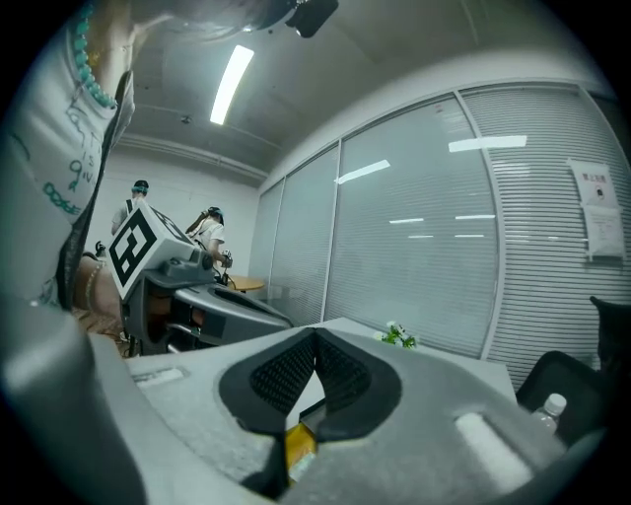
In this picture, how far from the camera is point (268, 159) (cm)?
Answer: 292.9cm.
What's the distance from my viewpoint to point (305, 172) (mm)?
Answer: 1742mm.
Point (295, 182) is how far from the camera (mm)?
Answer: 1891mm.
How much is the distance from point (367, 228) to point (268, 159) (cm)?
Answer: 307.0cm.
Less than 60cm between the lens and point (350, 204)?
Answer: No.
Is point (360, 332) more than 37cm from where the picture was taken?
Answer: Yes.
